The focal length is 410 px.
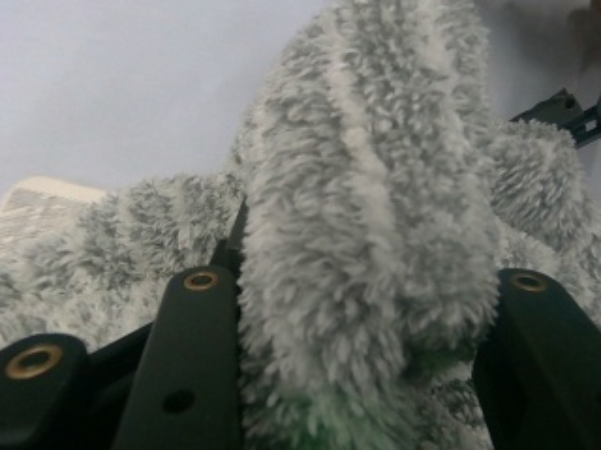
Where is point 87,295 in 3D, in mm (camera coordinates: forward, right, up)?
(108, -56, -18)

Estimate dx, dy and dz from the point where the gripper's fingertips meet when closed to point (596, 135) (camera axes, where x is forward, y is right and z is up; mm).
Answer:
(7, 75, 29)

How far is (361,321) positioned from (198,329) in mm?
26

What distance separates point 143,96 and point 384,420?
0.464 feet

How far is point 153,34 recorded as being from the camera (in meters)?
0.166

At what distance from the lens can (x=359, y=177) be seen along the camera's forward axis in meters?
0.073

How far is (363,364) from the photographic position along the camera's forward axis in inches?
2.51

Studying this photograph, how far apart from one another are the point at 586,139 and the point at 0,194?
0.190 meters

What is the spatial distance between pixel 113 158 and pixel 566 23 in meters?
0.200

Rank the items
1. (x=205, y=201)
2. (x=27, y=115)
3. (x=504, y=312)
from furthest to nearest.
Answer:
(x=27, y=115), (x=205, y=201), (x=504, y=312)

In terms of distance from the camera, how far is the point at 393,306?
0.066 meters

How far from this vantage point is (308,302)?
6.6 centimetres

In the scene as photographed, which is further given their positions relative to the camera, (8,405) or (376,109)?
(376,109)

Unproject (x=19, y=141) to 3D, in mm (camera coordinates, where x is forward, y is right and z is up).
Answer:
(146, -99, 29)

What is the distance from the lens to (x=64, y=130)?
0.149 m

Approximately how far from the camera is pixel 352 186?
72mm

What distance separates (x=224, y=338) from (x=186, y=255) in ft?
0.182

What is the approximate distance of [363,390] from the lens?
0.207 ft

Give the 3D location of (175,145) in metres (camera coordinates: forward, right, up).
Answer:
(0.149, -0.045, 0.029)

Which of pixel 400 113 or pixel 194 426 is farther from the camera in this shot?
pixel 400 113

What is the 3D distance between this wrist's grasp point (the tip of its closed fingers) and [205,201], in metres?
0.044

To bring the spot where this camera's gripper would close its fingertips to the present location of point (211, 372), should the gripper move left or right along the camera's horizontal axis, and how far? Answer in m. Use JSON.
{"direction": "left", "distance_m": 0.027}

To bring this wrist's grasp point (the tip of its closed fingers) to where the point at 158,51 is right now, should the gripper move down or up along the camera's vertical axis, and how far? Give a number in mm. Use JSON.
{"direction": "up", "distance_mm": 71}

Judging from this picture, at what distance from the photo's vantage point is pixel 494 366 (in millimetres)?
70

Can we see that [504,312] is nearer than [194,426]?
No

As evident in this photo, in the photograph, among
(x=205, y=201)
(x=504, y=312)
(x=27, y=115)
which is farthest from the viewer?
(x=27, y=115)
